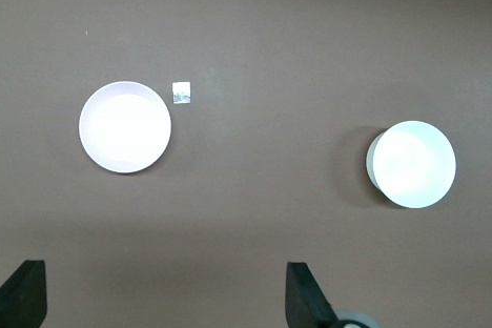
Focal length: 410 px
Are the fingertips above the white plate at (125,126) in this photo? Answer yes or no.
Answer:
No.
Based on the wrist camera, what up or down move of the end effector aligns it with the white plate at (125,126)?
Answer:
0.011m up.
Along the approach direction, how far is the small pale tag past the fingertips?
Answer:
0.422m.
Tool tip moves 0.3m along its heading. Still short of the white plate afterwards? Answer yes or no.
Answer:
Yes.
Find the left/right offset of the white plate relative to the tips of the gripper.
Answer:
0.086m to the left.
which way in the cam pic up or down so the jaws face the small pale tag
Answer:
Up.
